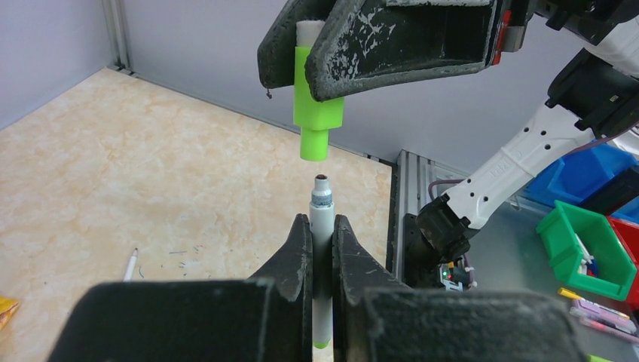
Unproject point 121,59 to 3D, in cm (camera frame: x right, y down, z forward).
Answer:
(-49.8, -29.8, 79.0)

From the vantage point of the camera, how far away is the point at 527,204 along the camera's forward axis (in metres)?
0.81

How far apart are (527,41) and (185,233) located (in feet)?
2.31

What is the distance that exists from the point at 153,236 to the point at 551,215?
0.80m

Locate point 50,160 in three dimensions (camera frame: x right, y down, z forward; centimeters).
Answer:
(-45.9, -3.5, 54.0)

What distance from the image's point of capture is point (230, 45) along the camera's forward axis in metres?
0.73

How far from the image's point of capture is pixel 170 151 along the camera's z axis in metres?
0.62

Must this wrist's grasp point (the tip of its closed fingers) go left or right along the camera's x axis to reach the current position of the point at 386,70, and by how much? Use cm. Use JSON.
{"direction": "right", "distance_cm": 2.0}

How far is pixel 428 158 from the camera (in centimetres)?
82.6

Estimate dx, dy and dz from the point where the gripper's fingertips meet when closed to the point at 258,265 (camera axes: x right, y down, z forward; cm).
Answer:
(-10.6, 11.4, 36.6)

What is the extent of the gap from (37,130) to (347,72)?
71.1 cm

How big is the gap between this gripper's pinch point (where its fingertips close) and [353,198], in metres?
0.53

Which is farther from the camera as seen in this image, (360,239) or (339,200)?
(339,200)

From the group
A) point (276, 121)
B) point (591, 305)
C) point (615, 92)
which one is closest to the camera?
point (615, 92)

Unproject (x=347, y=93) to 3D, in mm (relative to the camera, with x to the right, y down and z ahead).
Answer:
(7, -25, 94)

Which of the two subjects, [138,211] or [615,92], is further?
[138,211]

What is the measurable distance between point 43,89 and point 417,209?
78.1 centimetres

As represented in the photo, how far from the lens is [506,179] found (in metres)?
0.45

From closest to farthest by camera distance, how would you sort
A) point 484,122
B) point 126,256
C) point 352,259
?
point 352,259, point 126,256, point 484,122

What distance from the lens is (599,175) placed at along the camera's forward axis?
798 millimetres

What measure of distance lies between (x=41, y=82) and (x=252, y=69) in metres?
0.41

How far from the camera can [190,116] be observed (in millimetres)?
708

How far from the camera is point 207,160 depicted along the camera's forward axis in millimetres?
634

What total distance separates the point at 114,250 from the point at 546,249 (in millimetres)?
830

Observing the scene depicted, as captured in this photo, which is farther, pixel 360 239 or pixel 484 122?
pixel 484 122

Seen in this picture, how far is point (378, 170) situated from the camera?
0.76 metres

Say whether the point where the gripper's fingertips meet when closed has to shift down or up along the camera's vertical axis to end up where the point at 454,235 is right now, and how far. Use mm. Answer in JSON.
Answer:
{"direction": "down", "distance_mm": 62}
